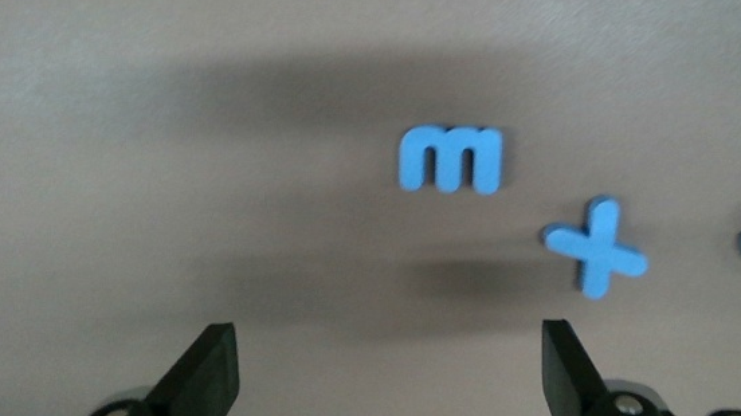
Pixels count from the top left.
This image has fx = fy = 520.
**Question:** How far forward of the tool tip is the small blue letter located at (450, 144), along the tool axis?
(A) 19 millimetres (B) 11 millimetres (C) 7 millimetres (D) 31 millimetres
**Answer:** D

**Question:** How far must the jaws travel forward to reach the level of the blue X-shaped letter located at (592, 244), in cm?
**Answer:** 2.8 centimetres

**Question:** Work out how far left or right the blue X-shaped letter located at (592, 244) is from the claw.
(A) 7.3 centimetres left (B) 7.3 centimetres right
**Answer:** B

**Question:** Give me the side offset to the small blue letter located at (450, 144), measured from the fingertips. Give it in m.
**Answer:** 0.020 metres right

